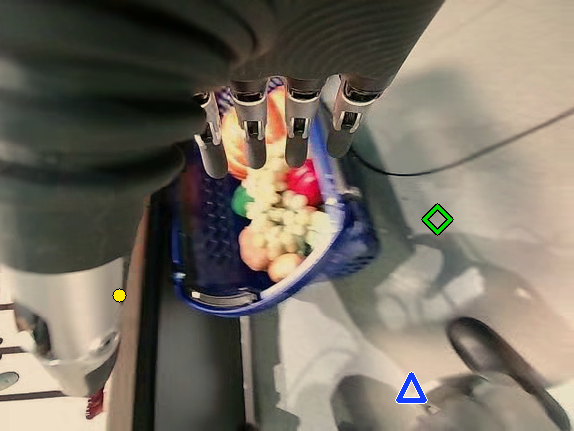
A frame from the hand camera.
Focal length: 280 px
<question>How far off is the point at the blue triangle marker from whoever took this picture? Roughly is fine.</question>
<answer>I'd estimate 57 centimetres.</answer>
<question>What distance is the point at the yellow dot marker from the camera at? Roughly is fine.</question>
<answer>Somewhere near 7 centimetres.</answer>
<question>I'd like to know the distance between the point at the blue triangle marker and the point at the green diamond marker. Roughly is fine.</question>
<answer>Around 34 centimetres, point to point.</answer>
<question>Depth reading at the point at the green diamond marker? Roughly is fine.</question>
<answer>Depth: 57 centimetres.</answer>
